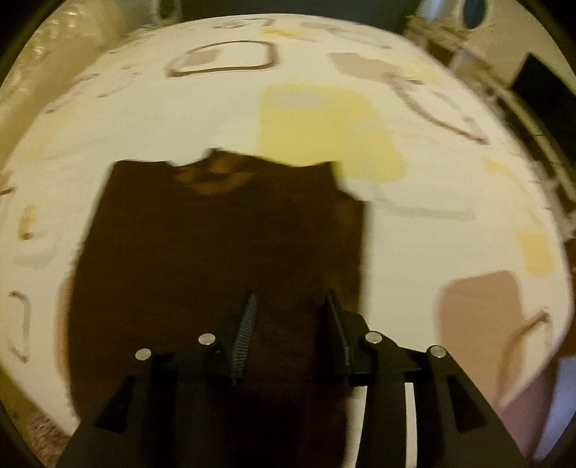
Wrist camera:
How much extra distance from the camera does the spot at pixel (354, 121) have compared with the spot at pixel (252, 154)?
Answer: 0.044 m
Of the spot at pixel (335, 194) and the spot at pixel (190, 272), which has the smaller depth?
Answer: the spot at pixel (190, 272)
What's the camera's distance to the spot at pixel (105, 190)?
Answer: 0.169 m
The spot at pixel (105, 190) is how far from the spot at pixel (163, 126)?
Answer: 0.121 m
